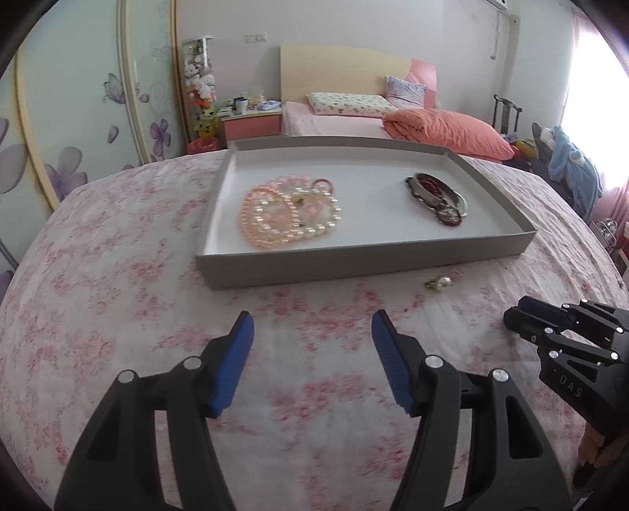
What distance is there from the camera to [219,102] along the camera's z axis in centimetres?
170.4

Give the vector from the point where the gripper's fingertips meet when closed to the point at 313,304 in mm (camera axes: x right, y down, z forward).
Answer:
(0, -2, 32)

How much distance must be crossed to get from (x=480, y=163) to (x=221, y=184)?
488mm

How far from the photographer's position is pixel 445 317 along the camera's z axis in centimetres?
15.5

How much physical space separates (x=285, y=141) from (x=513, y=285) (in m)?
0.317

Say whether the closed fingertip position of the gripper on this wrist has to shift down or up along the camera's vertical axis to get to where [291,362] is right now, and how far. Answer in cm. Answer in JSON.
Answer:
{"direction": "down", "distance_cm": 2.8}

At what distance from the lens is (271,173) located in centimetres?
28.4

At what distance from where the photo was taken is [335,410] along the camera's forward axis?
0.373ft

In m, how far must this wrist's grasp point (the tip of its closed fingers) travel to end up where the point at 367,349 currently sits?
0.042

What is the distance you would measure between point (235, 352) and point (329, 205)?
6.32 inches

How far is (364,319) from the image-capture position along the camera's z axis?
155mm

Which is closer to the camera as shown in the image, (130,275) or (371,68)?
(130,275)

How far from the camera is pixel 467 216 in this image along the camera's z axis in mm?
241

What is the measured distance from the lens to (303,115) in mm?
1500

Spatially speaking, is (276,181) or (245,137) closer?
(276,181)

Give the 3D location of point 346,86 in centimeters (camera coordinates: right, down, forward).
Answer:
(29.4, -150.0, 173.1)

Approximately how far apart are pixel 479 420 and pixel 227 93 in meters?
2.332

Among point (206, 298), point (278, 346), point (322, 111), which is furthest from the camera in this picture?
point (322, 111)

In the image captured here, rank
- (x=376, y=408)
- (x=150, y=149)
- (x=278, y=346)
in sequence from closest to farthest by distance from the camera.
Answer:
(x=376, y=408)
(x=278, y=346)
(x=150, y=149)

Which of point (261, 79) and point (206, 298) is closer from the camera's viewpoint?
point (206, 298)

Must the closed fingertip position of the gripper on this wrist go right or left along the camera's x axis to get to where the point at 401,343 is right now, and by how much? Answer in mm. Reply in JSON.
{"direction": "right", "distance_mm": 35}

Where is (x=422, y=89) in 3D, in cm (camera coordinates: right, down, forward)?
(103.2, -158.6, 171.4)

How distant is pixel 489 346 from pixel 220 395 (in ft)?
0.582

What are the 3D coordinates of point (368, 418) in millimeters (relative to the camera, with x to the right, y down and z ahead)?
(30, 90, 110)

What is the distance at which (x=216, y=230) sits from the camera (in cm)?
19.5

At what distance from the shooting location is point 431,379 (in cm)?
6.6

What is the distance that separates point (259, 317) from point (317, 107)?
176.3cm
